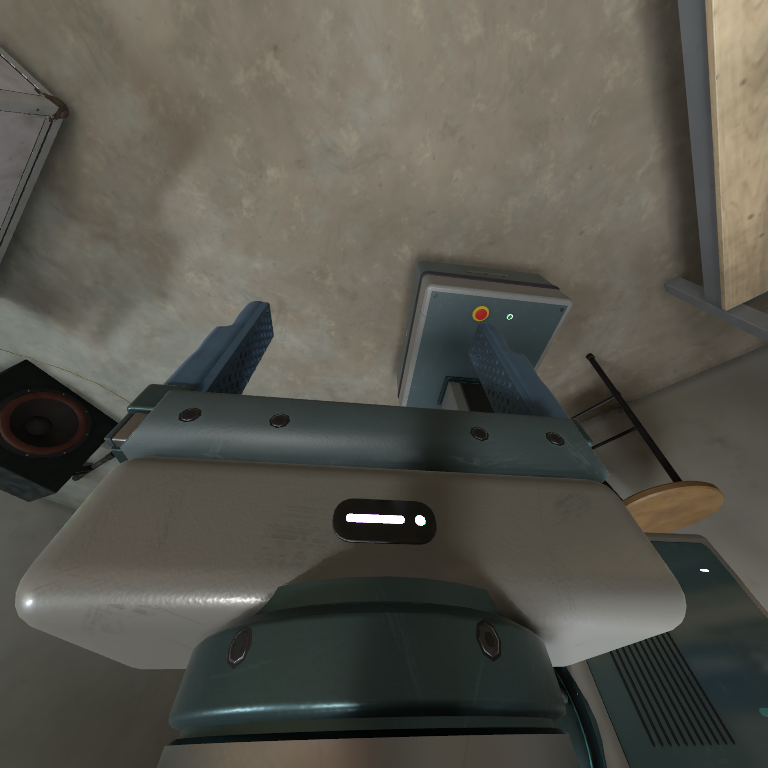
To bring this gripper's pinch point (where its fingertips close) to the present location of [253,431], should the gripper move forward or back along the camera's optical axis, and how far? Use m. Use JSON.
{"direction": "back", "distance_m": 0.094}

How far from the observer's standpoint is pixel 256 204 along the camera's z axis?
898 millimetres

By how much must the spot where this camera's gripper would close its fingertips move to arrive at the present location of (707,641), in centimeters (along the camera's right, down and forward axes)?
(36.7, 31.9, 16.5)

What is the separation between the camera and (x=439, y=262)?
3.209 ft

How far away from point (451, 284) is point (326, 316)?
52.1 cm

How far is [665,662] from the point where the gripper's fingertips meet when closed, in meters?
0.466

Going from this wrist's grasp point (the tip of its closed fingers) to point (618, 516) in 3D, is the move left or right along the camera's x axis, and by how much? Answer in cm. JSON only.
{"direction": "right", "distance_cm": 5.3}

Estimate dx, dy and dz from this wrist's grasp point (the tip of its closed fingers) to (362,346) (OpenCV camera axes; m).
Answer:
(-0.086, -0.128, 1.063)

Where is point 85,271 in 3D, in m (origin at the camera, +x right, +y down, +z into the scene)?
(-1.042, -0.393, 1.014)

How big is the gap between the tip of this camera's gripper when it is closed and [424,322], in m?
0.740

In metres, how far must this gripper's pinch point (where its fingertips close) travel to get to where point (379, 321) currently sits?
1.015

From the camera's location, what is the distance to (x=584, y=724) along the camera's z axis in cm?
27.8

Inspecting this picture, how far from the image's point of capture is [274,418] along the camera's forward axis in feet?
0.232

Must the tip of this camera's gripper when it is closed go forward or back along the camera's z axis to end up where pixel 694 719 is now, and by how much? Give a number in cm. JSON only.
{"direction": "forward", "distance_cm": 11.5}

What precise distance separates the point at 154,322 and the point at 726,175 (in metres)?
1.767

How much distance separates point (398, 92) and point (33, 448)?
5.907ft

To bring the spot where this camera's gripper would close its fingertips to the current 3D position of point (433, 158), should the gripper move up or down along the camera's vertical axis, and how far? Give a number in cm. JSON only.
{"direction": "up", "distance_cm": 61.7}

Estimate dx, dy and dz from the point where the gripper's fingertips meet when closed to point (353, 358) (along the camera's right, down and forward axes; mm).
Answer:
(-128, -80, 1100)

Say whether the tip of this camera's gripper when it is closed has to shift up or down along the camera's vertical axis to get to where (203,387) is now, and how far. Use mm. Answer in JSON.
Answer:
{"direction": "down", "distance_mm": 31}

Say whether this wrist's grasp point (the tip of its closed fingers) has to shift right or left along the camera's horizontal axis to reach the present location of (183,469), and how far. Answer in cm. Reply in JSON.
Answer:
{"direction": "left", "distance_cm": 3.5}
